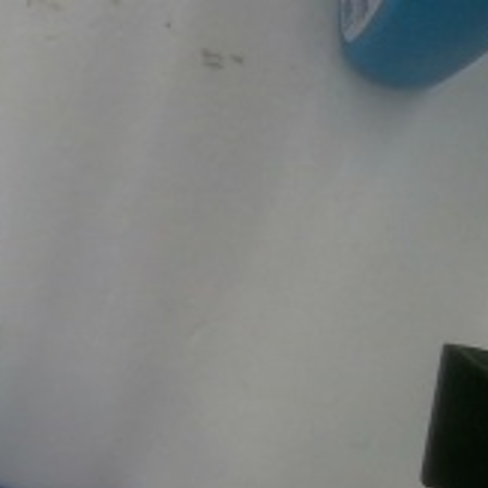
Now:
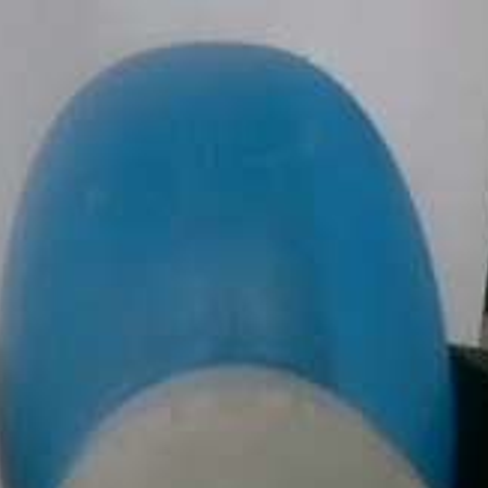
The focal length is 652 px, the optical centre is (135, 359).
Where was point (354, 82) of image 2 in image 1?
out of view
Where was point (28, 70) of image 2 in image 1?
out of view
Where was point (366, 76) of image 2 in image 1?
out of view
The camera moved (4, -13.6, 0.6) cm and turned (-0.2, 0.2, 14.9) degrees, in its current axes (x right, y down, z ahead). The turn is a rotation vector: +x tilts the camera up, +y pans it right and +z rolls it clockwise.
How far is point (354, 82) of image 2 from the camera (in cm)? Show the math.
Same point in image 1: out of view, so can't triangulate
Estimated depth ≈ 20.9 cm
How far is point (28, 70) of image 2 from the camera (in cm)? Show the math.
Same point in image 1: out of view, so can't triangulate
Estimated depth ≈ 21.4 cm
